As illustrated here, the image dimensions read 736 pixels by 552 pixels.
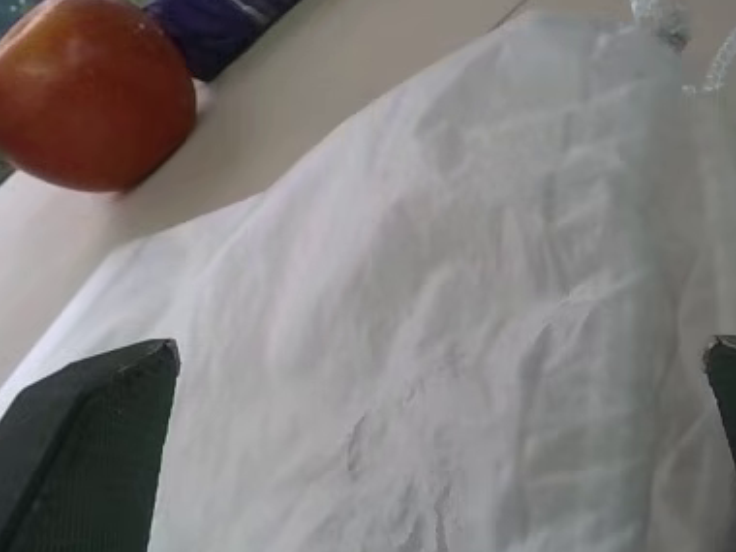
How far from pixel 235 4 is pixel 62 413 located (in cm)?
33.5

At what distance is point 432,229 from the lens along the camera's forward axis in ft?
0.431

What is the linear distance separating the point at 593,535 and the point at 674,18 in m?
0.102

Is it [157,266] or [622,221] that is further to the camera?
[157,266]

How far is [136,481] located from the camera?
8.3 cm

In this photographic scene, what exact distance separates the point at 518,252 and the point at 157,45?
0.264 meters

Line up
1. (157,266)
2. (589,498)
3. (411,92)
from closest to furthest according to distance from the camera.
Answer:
(589,498) < (411,92) < (157,266)

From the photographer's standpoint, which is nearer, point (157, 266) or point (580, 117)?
point (580, 117)

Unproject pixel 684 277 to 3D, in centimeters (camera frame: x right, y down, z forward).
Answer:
(4.2, 0.0, 10.1)

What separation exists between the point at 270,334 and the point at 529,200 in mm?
59

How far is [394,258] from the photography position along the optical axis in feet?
0.438

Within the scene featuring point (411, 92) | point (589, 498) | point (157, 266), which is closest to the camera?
point (589, 498)

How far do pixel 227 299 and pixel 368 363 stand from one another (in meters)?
0.062

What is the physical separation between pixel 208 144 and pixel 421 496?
256mm

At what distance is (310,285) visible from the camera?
0.148 metres

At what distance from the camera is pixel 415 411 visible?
108 mm

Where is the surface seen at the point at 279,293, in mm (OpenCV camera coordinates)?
(-18, 4, 156)

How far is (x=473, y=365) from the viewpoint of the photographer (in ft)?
0.346

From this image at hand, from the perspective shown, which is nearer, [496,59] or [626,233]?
[626,233]

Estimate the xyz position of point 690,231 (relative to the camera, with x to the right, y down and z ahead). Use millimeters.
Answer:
(44, -6, 106)

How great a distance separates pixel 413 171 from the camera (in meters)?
0.145

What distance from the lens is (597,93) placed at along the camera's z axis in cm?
12.7

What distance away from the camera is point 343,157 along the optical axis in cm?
17.2
